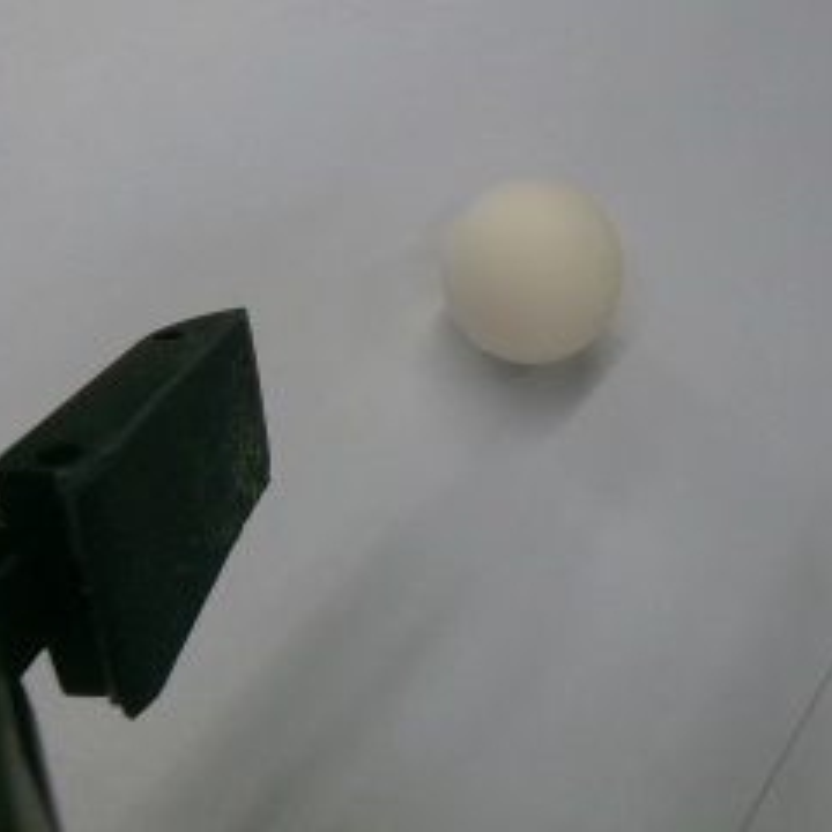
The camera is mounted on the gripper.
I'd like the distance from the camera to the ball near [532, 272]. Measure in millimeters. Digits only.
149
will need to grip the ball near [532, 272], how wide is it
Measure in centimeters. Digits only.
3.8
